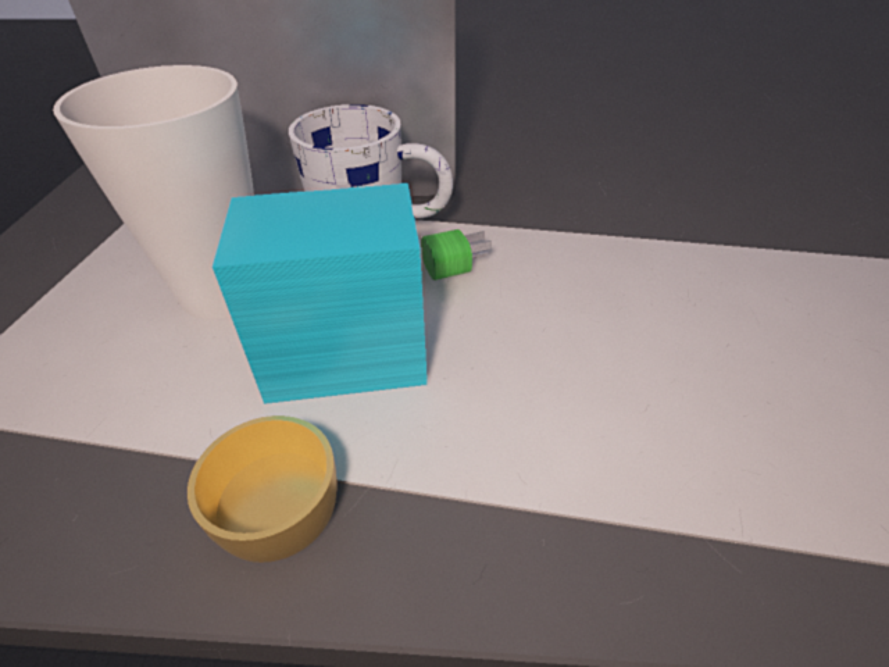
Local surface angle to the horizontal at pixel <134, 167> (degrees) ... 84°
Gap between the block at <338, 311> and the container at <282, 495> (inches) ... 1.3 inches
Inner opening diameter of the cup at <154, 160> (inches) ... 3.3 inches
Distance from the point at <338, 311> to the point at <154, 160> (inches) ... 4.6 inches
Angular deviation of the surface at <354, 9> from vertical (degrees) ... 0°
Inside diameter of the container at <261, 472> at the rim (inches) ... 2.2 inches
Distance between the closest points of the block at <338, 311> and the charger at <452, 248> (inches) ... 1.3 inches
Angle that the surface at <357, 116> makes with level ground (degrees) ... 88°
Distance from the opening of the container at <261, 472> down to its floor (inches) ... 0.9 inches
